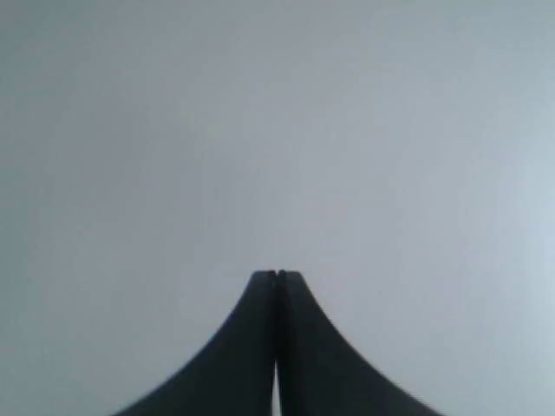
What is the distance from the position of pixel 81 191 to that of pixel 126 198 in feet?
0.147

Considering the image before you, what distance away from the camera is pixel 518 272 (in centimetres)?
43.9

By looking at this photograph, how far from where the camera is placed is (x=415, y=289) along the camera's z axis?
431 millimetres

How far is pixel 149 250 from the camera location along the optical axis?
16.67 inches

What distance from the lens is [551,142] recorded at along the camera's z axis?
0.456m

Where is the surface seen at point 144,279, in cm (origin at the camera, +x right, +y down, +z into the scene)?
(-12.9, 8.9, 42.1)

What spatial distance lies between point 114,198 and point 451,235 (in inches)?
13.50

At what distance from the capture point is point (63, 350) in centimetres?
41.6

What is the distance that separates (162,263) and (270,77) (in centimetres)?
21.9

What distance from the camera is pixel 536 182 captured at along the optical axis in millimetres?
450

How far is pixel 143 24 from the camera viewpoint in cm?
44.5

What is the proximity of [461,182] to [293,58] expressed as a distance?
8.57 inches

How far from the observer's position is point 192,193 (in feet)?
1.409

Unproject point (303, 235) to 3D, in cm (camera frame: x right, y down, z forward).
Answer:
(2.8, 4.7, 43.0)

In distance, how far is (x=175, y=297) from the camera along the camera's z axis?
1.377 feet

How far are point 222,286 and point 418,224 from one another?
0.208m

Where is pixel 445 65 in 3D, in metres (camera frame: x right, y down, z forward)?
(0.179, -0.131, 0.456)

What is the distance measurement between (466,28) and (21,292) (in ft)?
1.739
